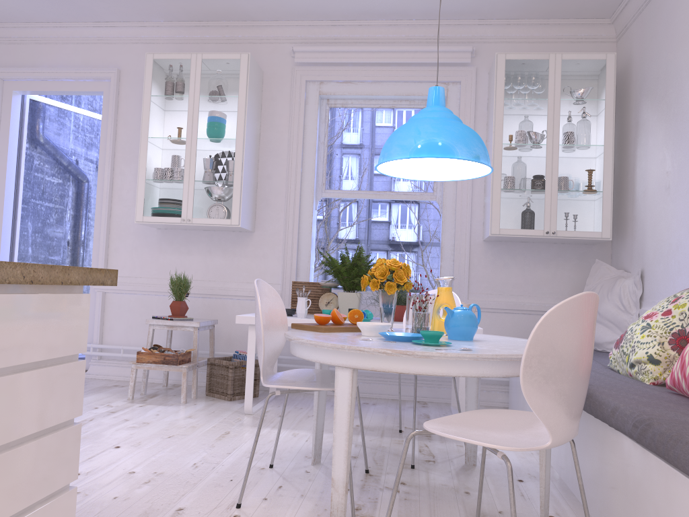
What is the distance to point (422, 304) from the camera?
2.66m

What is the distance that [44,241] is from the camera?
217 inches

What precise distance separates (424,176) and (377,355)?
56.7 inches

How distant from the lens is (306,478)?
255 centimetres

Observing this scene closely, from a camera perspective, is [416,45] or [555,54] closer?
[555,54]

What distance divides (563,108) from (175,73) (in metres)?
2.85

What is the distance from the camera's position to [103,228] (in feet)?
16.1

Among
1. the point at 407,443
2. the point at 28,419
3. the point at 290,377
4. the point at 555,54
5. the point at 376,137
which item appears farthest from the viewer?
the point at 376,137

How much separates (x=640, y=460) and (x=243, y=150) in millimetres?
3404

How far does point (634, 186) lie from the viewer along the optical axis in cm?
405

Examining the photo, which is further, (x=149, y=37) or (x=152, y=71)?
(x=149, y=37)

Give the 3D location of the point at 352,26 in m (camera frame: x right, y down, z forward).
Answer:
(0.07, -1.84, 4.74)

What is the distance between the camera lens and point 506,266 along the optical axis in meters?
4.54

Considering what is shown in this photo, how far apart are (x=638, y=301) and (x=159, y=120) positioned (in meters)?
3.60

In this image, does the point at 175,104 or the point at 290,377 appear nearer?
the point at 290,377

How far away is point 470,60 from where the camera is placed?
4563 mm

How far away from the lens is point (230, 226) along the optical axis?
4410 mm

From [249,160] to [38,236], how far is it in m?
2.33

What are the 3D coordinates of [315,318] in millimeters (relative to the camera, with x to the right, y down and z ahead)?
(-126, 263, 2634)

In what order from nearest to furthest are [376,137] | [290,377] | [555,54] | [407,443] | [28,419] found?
[28,419] → [407,443] → [290,377] → [555,54] → [376,137]

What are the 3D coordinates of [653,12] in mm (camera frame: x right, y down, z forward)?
(1983, -1577, 3827)

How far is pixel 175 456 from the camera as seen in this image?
9.16 ft

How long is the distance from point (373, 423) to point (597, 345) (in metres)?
1.58
